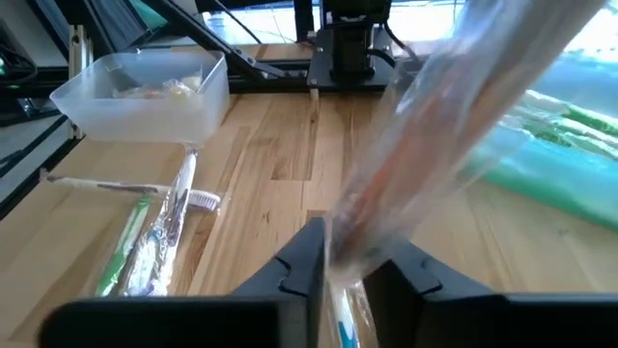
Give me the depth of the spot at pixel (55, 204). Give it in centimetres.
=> 32.8 cm
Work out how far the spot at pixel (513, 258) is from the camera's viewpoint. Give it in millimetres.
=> 252 mm
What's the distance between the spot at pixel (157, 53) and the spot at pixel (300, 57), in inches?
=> 8.7 in
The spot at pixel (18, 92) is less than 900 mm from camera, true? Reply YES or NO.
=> YES
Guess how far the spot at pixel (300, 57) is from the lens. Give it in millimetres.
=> 531 mm
